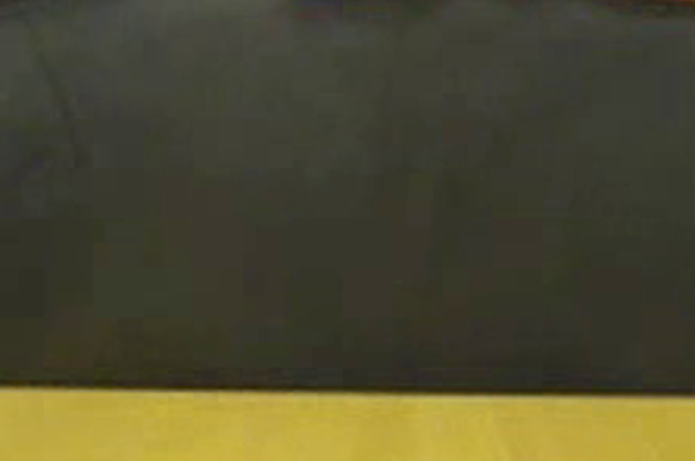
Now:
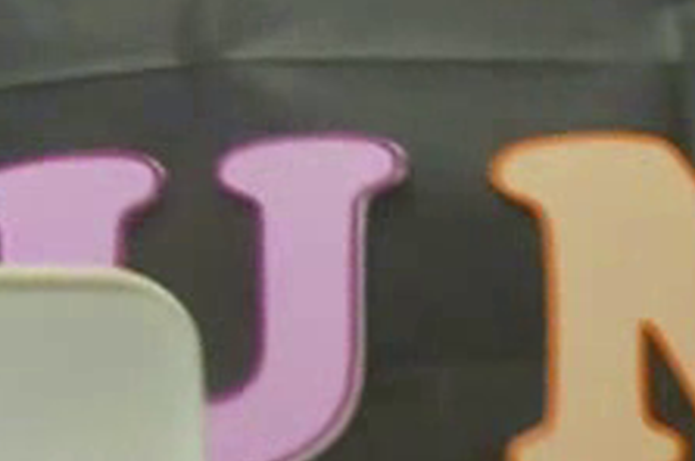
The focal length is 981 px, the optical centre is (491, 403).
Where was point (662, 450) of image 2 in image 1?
out of view
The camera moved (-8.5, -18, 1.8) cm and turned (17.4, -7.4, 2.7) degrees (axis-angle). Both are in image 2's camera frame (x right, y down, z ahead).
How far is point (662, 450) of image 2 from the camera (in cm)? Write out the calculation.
Match in image 1: out of view, so can't triangulate
Depth by eye ≈ 63.4 cm
